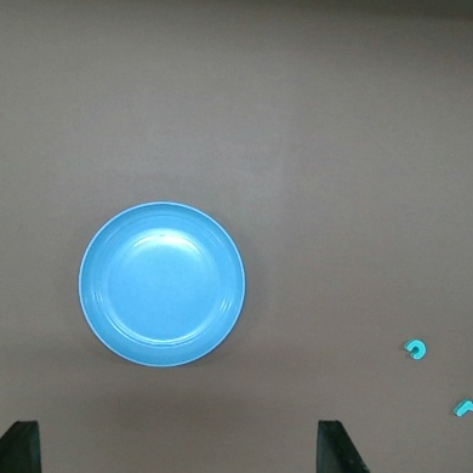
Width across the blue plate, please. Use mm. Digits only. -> 198
